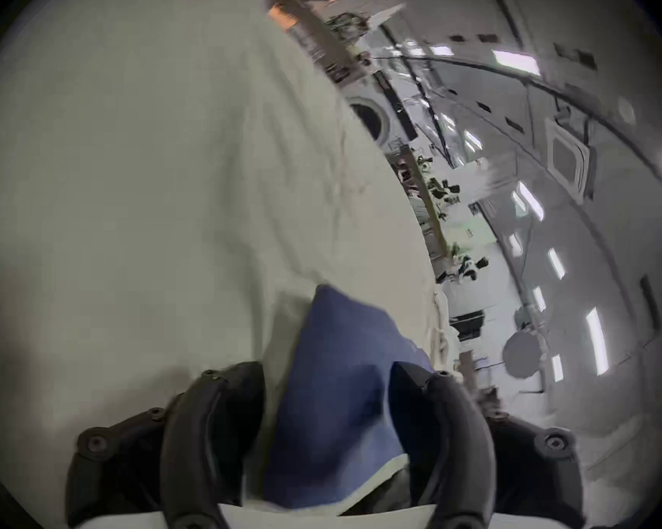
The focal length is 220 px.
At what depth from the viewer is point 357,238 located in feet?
0.869

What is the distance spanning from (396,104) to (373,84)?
8.17 inches

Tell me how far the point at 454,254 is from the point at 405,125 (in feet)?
11.049

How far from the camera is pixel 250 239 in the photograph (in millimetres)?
120

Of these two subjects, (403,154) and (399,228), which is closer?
(399,228)

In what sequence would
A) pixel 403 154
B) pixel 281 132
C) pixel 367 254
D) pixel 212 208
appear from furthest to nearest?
pixel 403 154 → pixel 367 254 → pixel 281 132 → pixel 212 208

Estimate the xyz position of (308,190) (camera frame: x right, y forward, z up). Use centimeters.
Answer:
(-2.1, 19.0, 6.7)

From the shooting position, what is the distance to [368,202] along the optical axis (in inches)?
14.27

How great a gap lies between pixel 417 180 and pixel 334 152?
166.1 cm

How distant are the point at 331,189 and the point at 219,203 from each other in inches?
5.99

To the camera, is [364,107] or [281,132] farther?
[364,107]

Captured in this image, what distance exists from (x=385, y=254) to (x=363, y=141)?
15.96 inches

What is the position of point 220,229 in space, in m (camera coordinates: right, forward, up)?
(-0.057, 0.103, 0.019)

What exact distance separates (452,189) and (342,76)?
12.692ft

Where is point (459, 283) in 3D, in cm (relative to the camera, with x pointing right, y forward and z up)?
(255.9, 388.7, -36.7)

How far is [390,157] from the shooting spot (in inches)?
62.23

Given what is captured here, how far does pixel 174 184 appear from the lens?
83 mm

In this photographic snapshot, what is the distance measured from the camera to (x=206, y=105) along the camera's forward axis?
0.106 meters

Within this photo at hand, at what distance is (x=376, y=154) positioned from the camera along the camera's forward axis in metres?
0.753

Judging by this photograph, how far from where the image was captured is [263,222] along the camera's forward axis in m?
0.132

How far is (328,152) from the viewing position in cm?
26.5

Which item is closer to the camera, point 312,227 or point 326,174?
point 312,227

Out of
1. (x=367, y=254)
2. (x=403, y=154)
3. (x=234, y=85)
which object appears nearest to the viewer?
(x=234, y=85)
